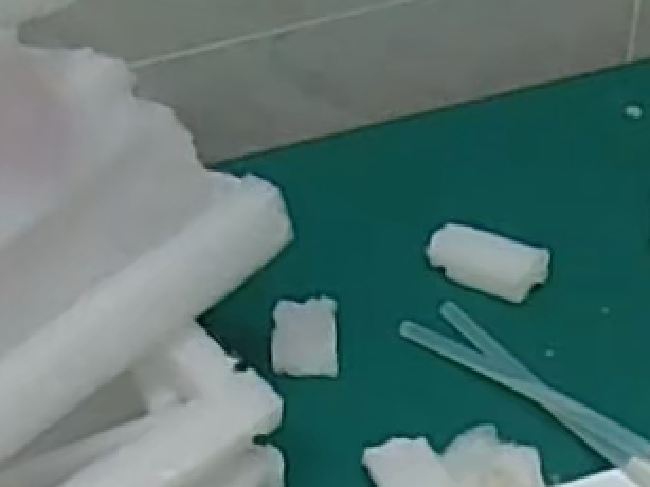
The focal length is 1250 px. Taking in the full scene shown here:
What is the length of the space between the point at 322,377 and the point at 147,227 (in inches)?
5.50

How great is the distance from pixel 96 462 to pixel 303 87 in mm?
334

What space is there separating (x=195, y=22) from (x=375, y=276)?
0.576 ft

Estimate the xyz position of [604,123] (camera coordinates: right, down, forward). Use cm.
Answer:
(15.3, -6.6, 69.4)

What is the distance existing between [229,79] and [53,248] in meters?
0.288

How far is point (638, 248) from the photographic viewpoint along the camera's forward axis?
620mm

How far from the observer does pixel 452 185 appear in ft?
2.140

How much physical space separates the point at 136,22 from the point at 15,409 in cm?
28.3

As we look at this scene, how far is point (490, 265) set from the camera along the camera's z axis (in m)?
0.600

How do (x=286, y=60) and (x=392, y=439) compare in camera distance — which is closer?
(x=392, y=439)

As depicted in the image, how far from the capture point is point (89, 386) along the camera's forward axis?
449 millimetres

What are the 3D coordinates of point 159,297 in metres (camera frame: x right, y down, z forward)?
(-0.062, 0.020, 0.463)

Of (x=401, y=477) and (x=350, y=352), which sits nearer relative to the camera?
(x=401, y=477)

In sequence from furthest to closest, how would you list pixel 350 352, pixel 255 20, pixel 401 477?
pixel 255 20 > pixel 350 352 > pixel 401 477

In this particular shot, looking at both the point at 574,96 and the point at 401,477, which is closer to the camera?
the point at 401,477

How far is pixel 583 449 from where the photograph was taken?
20.72 inches

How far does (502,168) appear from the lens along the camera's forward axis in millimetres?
666

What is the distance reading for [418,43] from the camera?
0.749 metres

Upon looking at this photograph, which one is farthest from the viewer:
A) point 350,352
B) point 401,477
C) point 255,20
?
point 255,20

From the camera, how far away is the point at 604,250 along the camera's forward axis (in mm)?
620

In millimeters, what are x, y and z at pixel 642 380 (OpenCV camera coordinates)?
(139, 60, 559)

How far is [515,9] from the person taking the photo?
763 mm

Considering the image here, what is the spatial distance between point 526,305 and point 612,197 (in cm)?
9.4
